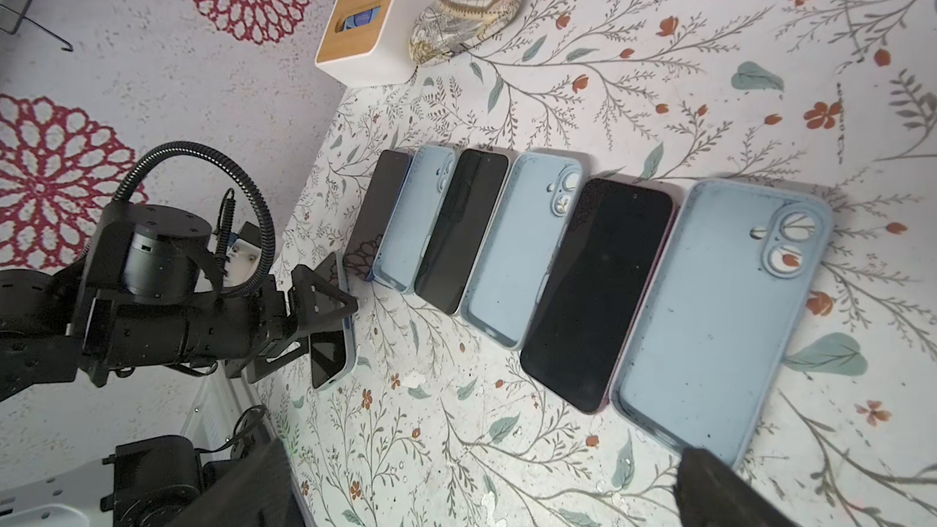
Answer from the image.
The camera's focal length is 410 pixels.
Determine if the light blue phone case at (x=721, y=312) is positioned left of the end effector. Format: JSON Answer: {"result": false}
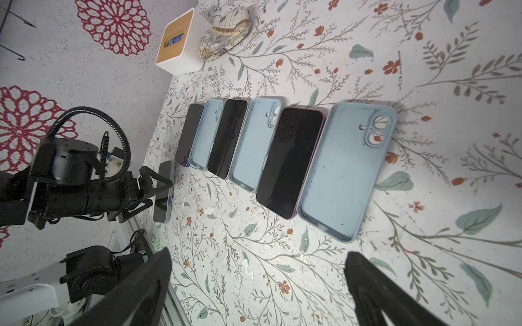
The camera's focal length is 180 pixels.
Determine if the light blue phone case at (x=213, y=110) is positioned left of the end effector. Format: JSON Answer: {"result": true}
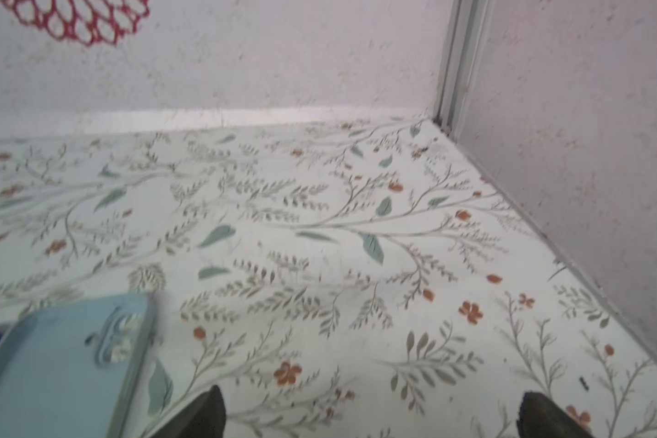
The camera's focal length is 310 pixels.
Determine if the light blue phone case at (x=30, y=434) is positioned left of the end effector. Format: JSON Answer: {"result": true}
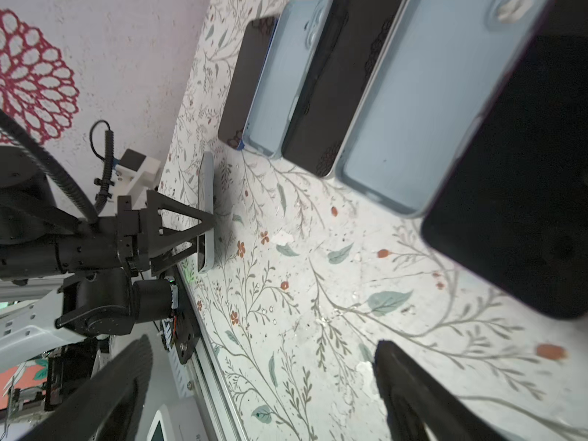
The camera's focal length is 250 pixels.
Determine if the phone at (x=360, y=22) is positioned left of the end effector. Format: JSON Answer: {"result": false}
